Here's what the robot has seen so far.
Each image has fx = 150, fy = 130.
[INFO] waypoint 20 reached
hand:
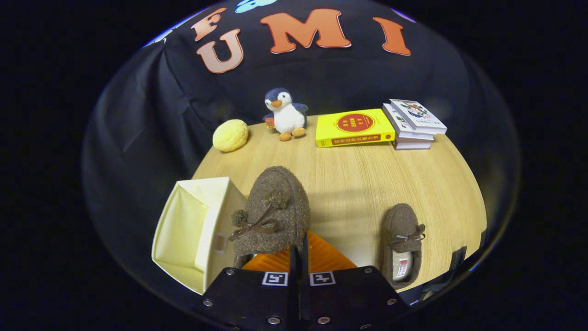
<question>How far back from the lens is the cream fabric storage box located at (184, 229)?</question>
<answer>0.284 meters.</answer>
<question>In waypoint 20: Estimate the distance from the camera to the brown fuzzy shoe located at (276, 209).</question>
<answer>0.130 meters.</answer>
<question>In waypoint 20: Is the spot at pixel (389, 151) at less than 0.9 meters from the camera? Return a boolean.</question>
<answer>True</answer>
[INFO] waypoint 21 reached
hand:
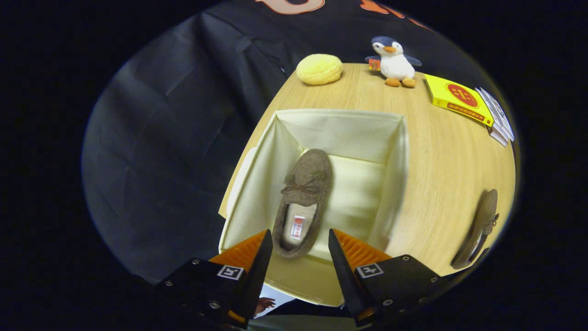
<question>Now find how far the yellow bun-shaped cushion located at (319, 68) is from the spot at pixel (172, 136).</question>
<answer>0.683 meters.</answer>
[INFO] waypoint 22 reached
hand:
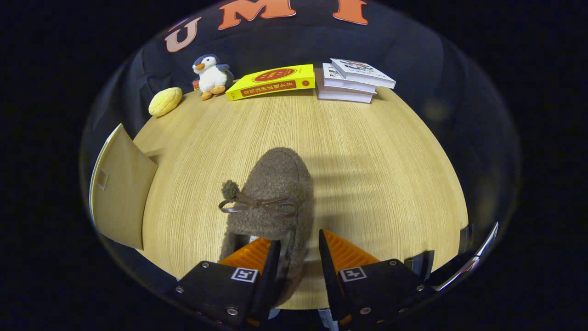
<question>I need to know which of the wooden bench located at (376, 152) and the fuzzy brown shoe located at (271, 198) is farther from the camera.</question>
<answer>The wooden bench.</answer>
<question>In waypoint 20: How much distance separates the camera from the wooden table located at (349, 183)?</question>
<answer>0.390 meters.</answer>
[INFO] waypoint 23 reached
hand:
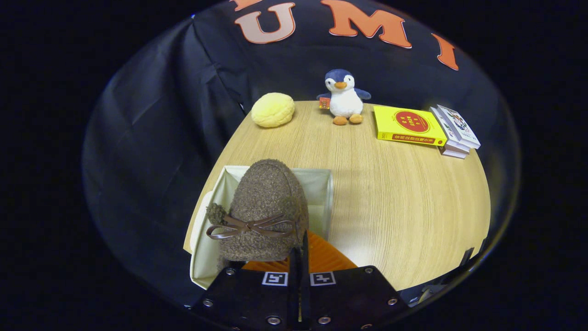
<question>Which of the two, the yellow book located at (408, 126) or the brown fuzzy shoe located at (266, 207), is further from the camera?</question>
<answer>The yellow book.</answer>
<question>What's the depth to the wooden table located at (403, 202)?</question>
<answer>0.316 meters.</answer>
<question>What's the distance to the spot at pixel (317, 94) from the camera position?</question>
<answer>0.685 meters.</answer>
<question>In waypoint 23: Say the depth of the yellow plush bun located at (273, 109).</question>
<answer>0.479 meters.</answer>
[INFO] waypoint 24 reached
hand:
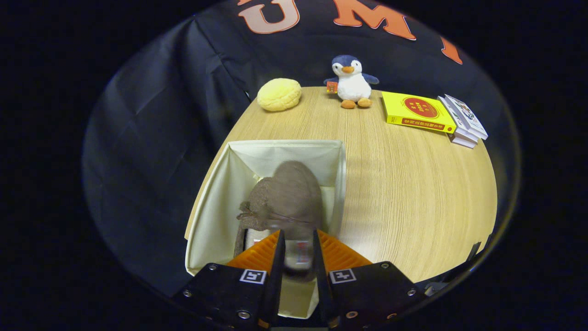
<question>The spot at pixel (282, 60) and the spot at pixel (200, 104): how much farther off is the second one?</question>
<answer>0.100 meters.</answer>
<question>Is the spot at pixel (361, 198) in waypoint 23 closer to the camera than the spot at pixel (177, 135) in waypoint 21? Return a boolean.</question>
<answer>True</answer>
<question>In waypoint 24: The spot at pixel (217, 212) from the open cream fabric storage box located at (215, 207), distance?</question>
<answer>0.012 meters.</answer>
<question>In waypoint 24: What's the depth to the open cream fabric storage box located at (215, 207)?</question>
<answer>0.224 meters.</answer>
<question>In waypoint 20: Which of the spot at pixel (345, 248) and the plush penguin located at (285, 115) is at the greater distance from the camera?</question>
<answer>The plush penguin located at (285, 115).</answer>
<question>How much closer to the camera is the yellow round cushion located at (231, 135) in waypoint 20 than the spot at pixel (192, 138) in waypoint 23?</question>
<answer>0.161 meters.</answer>
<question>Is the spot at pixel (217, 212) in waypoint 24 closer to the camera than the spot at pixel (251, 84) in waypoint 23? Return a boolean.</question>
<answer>True</answer>
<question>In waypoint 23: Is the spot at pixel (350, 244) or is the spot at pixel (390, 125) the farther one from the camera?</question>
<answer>The spot at pixel (390, 125).</answer>
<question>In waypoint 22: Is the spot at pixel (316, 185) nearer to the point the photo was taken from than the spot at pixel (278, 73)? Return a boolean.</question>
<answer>True</answer>
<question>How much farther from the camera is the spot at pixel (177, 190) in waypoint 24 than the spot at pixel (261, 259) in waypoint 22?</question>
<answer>0.530 meters.</answer>
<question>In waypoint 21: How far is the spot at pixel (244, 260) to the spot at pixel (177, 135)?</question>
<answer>0.730 meters.</answer>
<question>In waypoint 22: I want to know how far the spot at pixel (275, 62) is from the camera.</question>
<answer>0.507 meters.</answer>
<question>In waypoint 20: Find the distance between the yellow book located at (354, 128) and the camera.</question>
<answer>0.463 meters.</answer>
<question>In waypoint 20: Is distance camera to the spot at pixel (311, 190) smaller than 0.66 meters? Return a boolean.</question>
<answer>True</answer>
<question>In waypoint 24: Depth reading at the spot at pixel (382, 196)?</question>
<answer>0.304 meters.</answer>
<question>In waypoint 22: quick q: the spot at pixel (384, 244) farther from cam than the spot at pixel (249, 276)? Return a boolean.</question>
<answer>True</answer>
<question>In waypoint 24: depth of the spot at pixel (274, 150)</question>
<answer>0.232 meters.</answer>
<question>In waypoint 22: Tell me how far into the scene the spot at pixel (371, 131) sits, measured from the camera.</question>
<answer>0.294 meters.</answer>
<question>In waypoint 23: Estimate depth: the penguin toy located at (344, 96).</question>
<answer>0.441 meters.</answer>
